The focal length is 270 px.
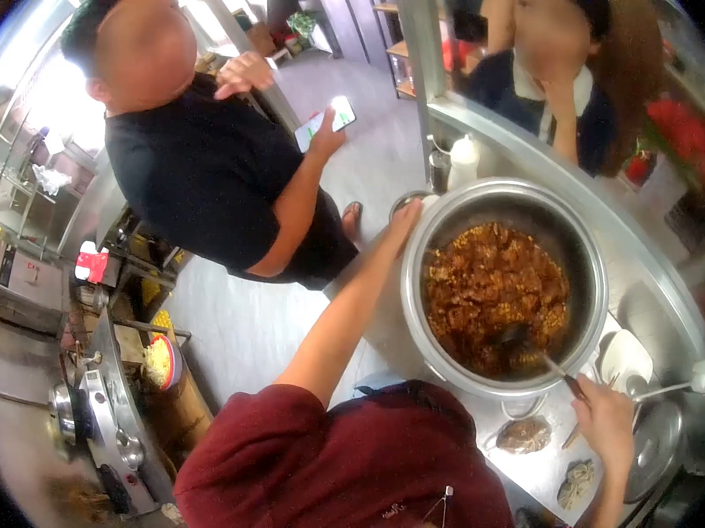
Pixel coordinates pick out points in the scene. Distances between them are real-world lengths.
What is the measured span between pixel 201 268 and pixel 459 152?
6.411 ft

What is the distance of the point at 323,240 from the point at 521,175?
0.61 metres

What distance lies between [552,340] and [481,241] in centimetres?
26.4

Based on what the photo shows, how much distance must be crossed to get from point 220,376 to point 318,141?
167.7 centimetres

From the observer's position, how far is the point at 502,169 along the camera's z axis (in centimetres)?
51.3

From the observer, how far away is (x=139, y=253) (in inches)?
61.76

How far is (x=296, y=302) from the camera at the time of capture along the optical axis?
163.5cm

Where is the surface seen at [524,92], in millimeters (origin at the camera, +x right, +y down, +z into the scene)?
(327, -326, 359)

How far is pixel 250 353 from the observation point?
1.55 metres

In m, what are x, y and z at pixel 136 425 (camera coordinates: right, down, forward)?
(-0.957, 0.717, 0.739)

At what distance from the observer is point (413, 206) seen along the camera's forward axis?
0.49 meters

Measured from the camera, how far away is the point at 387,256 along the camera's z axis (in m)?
0.45

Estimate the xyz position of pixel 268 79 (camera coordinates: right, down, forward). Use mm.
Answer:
(-164, -360, 419)

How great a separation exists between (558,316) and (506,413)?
0.26 m

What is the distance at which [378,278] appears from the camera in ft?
1.42

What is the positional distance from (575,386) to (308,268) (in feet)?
2.43

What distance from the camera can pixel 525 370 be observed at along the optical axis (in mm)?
441

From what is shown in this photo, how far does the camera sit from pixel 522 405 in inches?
19.85
